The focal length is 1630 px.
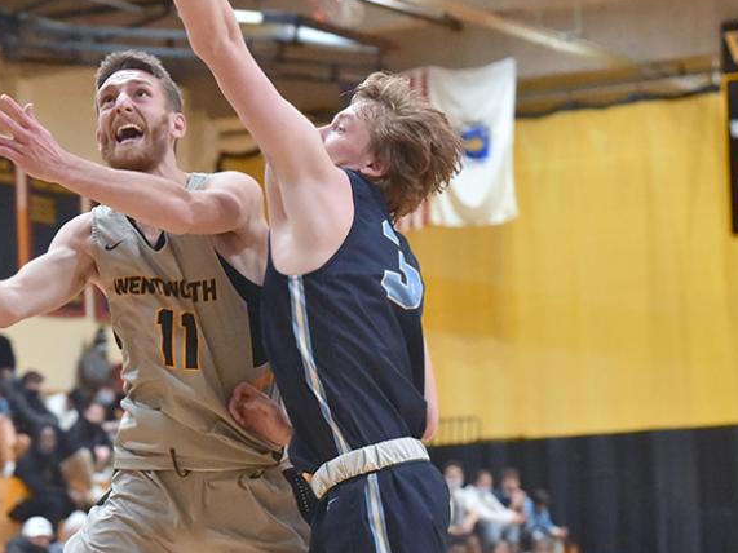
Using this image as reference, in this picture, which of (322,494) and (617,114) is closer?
(322,494)

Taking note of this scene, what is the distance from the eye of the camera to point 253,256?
4.86m

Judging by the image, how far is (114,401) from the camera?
17.0 m

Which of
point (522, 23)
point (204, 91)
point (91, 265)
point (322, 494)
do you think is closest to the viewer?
point (322, 494)

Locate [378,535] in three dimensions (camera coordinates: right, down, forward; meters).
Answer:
(0.02, 0.63, 3.98)

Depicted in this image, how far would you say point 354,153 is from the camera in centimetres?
443

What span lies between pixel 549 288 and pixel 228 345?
1498 cm

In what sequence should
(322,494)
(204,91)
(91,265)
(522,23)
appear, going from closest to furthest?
1. (322,494)
2. (91,265)
3. (522,23)
4. (204,91)

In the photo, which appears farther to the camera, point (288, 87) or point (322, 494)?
point (288, 87)

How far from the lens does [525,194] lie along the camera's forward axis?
64.5ft

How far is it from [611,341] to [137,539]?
14854 millimetres

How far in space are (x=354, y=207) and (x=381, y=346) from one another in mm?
368

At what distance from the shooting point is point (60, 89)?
1835 cm

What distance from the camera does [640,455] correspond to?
19.2m

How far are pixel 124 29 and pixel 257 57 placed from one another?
5.87 ft

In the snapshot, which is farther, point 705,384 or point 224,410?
point 705,384

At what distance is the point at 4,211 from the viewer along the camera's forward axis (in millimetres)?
17511

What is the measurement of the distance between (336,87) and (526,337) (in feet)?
12.5

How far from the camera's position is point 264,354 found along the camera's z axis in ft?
16.0

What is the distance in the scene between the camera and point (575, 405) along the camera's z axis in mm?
19564

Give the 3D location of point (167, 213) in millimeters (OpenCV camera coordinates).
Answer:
(-537, -167, 4337)

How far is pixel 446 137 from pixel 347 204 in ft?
1.54

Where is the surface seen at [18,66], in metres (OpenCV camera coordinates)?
(-3.94, -2.36, 18.28)
